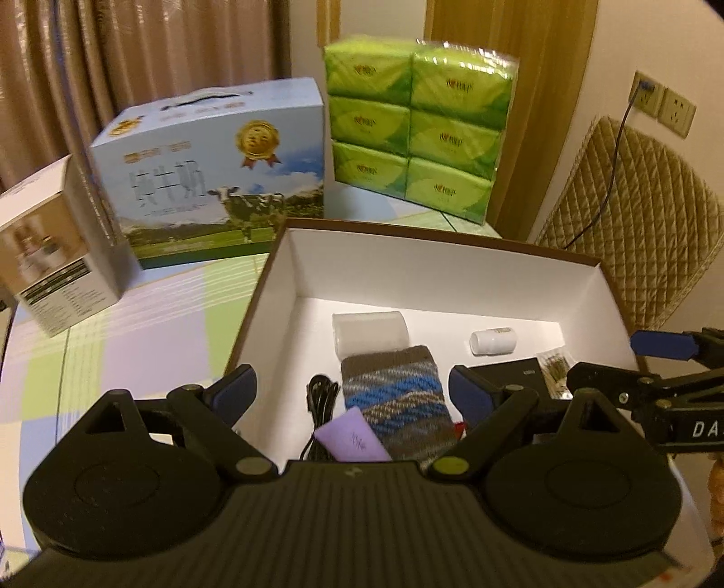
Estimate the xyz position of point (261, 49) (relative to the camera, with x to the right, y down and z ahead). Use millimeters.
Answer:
(-325, -840, 941)

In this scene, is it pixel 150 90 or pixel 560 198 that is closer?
pixel 560 198

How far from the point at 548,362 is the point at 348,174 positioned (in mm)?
412

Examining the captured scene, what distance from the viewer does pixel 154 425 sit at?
82 millimetres

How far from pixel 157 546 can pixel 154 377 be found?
0.34 m

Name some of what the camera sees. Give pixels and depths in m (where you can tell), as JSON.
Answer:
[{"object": "desk", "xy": [136, 326], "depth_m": 0.352}, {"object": "milk carton", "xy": [217, 181], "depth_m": 0.346}, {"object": "brown box", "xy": [453, 272], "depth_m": 0.333}, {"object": "green tissue pack", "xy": [416, 131], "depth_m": 0.432}, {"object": "clear plastic cup", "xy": [371, 333]}, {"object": "small purple tube", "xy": [351, 441], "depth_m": 0.257}]

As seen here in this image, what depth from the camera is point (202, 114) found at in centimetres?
29.5

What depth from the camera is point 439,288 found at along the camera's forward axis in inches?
13.92

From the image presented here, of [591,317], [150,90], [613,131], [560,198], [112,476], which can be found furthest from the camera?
[150,90]

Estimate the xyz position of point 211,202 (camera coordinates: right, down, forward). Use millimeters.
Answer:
(-167, -101, 365)

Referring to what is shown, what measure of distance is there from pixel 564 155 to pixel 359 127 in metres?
0.62

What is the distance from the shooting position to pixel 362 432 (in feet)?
0.86

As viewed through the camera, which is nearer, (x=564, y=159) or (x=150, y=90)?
(x=564, y=159)

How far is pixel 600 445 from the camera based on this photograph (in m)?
0.06

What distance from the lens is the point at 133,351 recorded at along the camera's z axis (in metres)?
0.33

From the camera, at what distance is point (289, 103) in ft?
1.01

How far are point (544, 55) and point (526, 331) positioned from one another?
57.9 centimetres

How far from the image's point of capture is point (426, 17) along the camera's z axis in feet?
1.26
